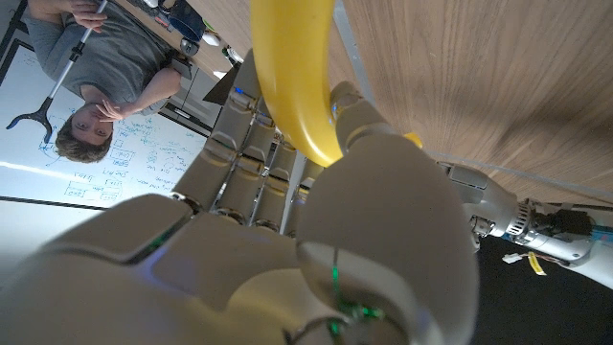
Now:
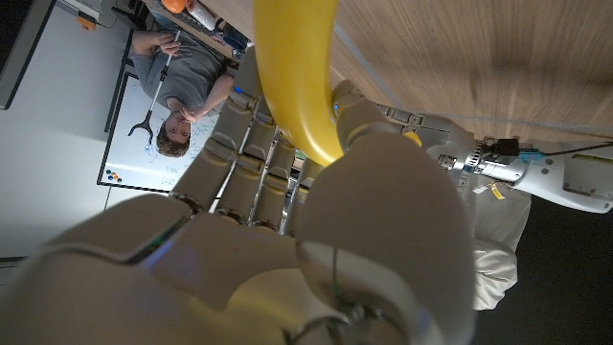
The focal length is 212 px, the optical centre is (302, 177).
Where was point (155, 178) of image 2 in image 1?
[55, 188]
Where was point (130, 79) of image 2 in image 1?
[22, 49]
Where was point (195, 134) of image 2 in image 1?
[123, 134]
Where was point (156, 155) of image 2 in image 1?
[58, 157]
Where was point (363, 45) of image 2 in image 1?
[373, 61]
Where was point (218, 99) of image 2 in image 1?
[159, 96]
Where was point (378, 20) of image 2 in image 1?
[412, 30]
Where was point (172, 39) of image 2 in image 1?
[94, 10]
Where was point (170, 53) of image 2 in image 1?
[88, 26]
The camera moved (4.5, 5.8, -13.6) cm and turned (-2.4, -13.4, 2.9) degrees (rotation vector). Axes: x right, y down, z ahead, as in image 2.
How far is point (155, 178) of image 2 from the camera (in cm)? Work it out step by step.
Same point in image 1: (55, 188)
Lens distortion: small
Without the rotation = (55, 188) rotated by (2.4, 13.4, -2.9) degrees = (149, 187)
Parallax in y = 187 - 178 = 9 px, too small to triangulate
Depth by eye ≈ 178.7 cm
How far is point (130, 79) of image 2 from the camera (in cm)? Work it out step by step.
Same point in image 1: (22, 49)
Lens distortion: small, but non-square pixels can throw off triangulation
Depth by eye ≈ 150.2 cm
